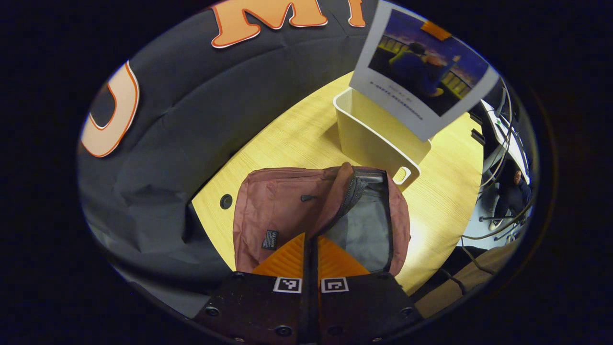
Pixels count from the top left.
Estimate depth: the schoolbag at (287, 211). [inches] Tell me briefly.
The z-distance from the camera to the schoolbag at (287, 211) is 12.6 inches.

Range to point (327, 116)? [inches] Tell me briefly.
Looking through the camera, point (327, 116) is about 19.4 inches away.

Need depth of point (207, 116) from the camera. [inches] Tell me briefly.
From the lens, point (207, 116) is about 10.9 inches away.

Which is nearest the camera out of point (434, 209) and point (346, 276)? Tell me briefly.
Point (434, 209) and point (346, 276) differ in depth, and the closer of them is point (346, 276).

What is the Euclidean distance between the schoolbag at (287, 211) and point (346, 276)? [inches] Tell me briefly.
The direct distance between the schoolbag at (287, 211) and point (346, 276) works out to 10.0 inches.

Can you estimate how far point (327, 116) is from point (218, 77)? [inches] Tell me briefly.
Between point (218, 77) and point (327, 116), the distance is 15.0 inches.

Which lies at a shorter distance from the camera: point (272, 105) or point (218, 77)? Tell me briefly.
Looking at point (272, 105) and point (218, 77), the camera sits closer to point (218, 77).

